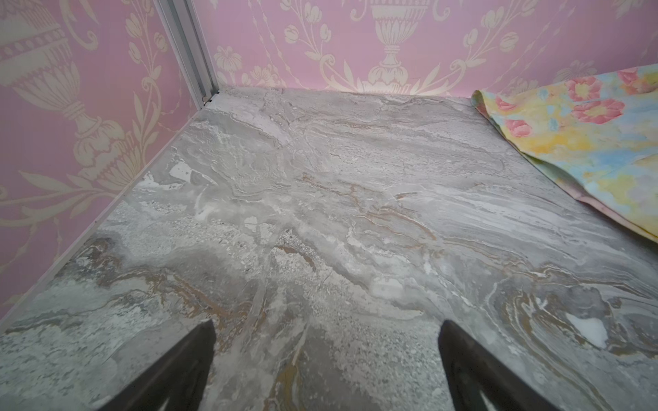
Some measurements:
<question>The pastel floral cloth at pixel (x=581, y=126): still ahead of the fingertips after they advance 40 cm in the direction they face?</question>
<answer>No.</answer>
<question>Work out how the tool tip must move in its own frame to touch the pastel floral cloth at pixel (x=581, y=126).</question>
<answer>30.9 cm right, then 4.0 cm up, then 21.9 cm forward.</answer>
